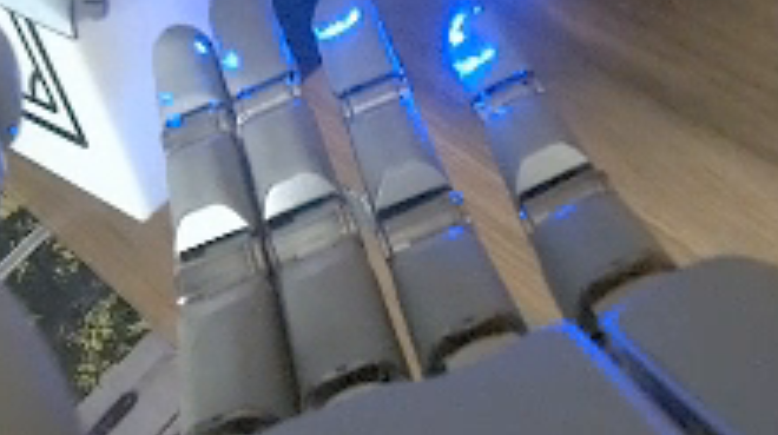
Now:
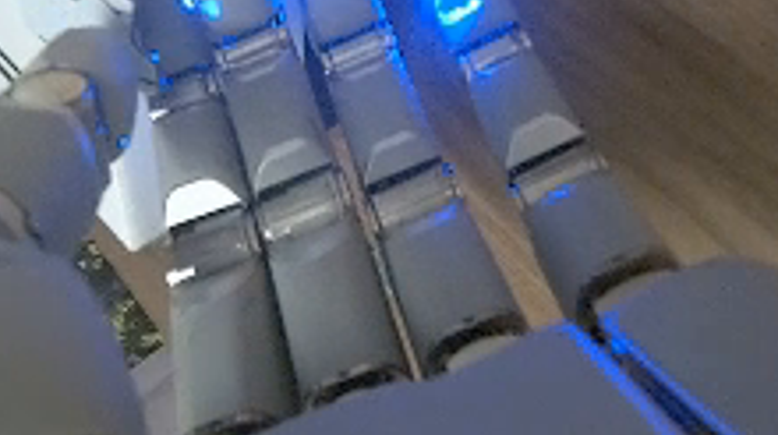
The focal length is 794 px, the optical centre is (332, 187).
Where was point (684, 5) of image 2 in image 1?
out of view
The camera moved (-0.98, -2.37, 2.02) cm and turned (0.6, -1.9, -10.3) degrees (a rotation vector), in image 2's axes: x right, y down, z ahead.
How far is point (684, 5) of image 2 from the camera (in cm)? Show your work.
Match in image 1: out of view, so can't triangulate
Estimated depth ~ 14.9 cm
